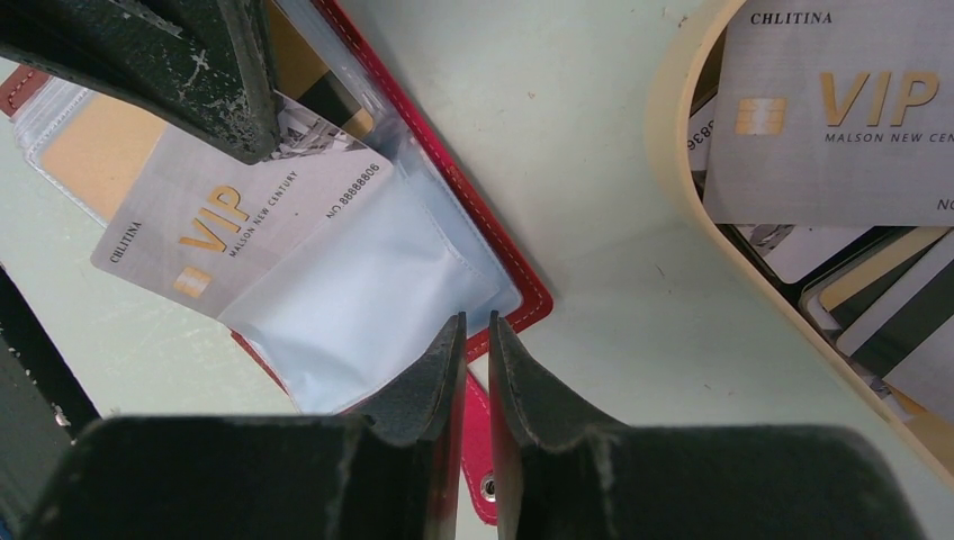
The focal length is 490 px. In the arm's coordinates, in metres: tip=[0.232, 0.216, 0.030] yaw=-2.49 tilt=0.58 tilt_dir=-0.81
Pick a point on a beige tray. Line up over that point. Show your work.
Beige tray: at (693, 42)
Where the gripper would land: (478, 310)
Offset right in the image ~ 0.050 m
Offset up in the image ~ 0.077 m
Image right, in the arm's axes = (cos(yaw), sin(yaw)) = (cos(-2.49), sin(-2.49)) = (-0.795, -0.606)
Image up, in the arm's axes = (-sin(yaw), cos(yaw)) = (0.606, -0.795)
Move = offset right * image right + offset up * image up = 0.050 * (-0.795, -0.606) + 0.077 * (0.606, -0.795) = (0.007, -0.092) m
Goal = tip + move = (0.232, 0.216) + (0.007, -0.092) = (0.239, 0.124) m
Distance to move = sqrt(0.007**2 + (-0.092)**2) = 0.092 m
Lined up before the move (within 0.02 m)? 0.092 >= 0.02, so no
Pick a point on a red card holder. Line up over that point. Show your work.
Red card holder: at (507, 252)
Where the gripper would land: (478, 310)
Offset right in the image ~ 0.009 m
Offset up in the image ~ 0.018 m
Image right, in the arm's axes = (cos(yaw), sin(yaw)) = (cos(-2.49), sin(-2.49)) = (-0.795, -0.606)
Image up, in the arm's axes = (-sin(yaw), cos(yaw)) = (0.606, -0.795)
Move = offset right * image right + offset up * image up = 0.009 * (-0.795, -0.606) + 0.018 * (0.606, -0.795) = (0.004, -0.020) m
Goal = tip + move = (0.232, 0.216) + (0.004, -0.020) = (0.236, 0.196) m
Distance to move = sqrt(0.004**2 + (-0.020)**2) = 0.02040 m
Lined up before the move (within 0.02 m)? 0.02040 >= 0.02, so no
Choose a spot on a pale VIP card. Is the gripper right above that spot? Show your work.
Pale VIP card: at (216, 214)
Where the gripper would land: (478, 310)
Offset right in the image ~ -0.077 m
Offset up in the image ~ 0.034 m
Image right, in the arm's axes = (cos(yaw), sin(yaw)) = (cos(-2.49), sin(-2.49)) = (-0.795, -0.606)
Image up, in the arm's axes = (-sin(yaw), cos(yaw)) = (0.606, -0.795)
Move = offset right * image right + offset up * image up = -0.077 * (-0.795, -0.606) + 0.034 * (0.606, -0.795) = (0.082, 0.020) m
Goal = tip + move = (0.232, 0.216) + (0.082, 0.020) = (0.314, 0.236) m
Distance to move = sqrt(0.082**2 + 0.020**2) = 0.084 m
Lined up (within 0.02 m)? 0.084 >= 0.02, so no
